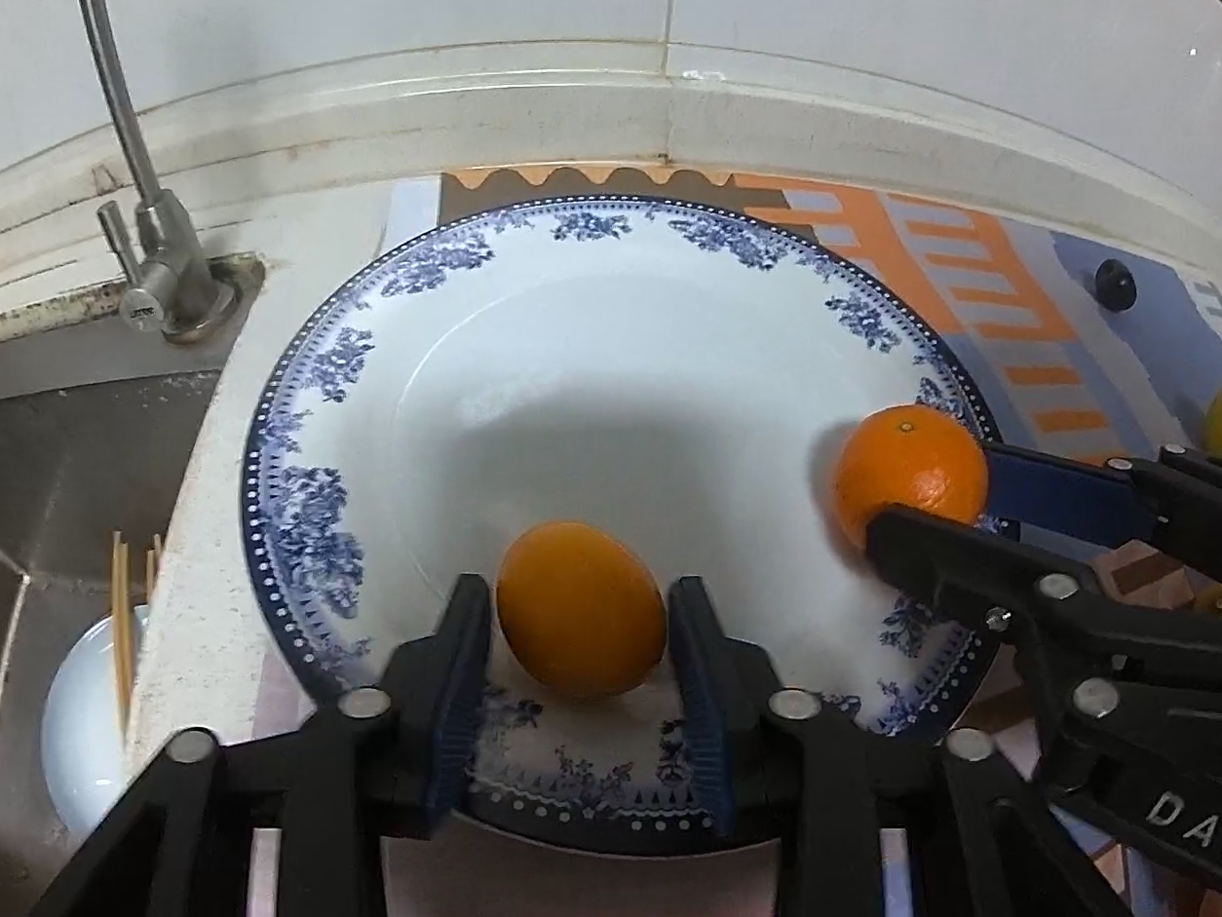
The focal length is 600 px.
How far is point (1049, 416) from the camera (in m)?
0.180
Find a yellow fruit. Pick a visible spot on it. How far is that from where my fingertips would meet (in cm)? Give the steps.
Where the fingertips would meet: at (577, 596), depth ~ 13.1 cm
Yellow fruit: at (583, 616), depth ~ 10.5 cm
Forward = object depth - fingertip depth = 10.5 - 13.1 = -2.6 cm
Right of the fingertips ~ 0.1 cm
Down from the fingertips ~ -0.3 cm
Distance = sqrt(forward**2 + right**2 + down**2) = sqrt((-2.6)**2 + 0.1**2 + (-0.3)**2) = 2.6 cm
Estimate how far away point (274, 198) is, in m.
0.260
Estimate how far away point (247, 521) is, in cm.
13.0
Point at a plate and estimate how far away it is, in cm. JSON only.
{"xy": [664, 374], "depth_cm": 18.0}
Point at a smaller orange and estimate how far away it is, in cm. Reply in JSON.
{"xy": [907, 453], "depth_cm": 12.1}
